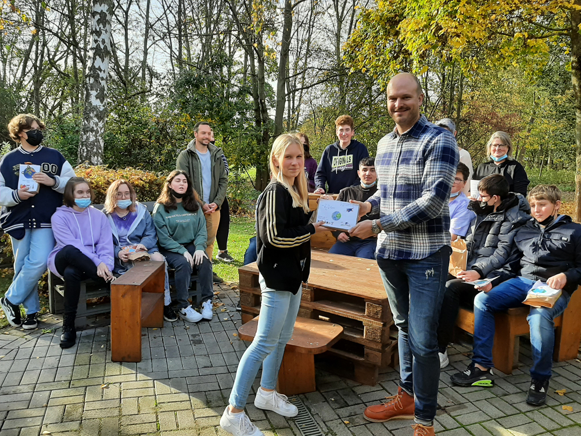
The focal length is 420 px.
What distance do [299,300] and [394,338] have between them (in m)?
1.37

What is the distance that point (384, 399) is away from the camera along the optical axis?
127 inches

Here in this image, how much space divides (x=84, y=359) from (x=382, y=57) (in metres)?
10.2

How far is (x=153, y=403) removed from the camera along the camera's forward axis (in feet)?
10.3

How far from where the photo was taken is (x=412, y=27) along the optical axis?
8.61m

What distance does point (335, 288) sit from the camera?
11.7 ft

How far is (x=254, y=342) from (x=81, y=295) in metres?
2.40

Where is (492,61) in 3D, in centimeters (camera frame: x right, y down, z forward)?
(456, -352, 952)

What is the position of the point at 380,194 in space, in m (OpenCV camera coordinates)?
(0.60, -0.16, 2.79)

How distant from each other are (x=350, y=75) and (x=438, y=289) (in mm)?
13309

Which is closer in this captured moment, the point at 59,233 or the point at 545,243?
the point at 545,243

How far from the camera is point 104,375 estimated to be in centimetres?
354

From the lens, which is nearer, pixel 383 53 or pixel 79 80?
pixel 383 53

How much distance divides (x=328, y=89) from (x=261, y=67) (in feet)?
9.95

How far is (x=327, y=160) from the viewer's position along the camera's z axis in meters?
6.12

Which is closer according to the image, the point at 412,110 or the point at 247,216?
the point at 412,110

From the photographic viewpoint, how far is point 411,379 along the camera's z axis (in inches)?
114

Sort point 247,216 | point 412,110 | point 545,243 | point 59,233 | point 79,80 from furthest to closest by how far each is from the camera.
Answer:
point 79,80 > point 247,216 > point 59,233 > point 545,243 > point 412,110

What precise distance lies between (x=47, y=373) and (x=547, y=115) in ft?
82.6

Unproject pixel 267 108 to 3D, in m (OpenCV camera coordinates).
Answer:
(-0.84, -4.01, 15.42)

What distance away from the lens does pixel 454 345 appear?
4266 mm

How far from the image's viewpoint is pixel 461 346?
4223 millimetres

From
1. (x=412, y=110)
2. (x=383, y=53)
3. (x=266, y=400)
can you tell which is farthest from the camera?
(x=383, y=53)
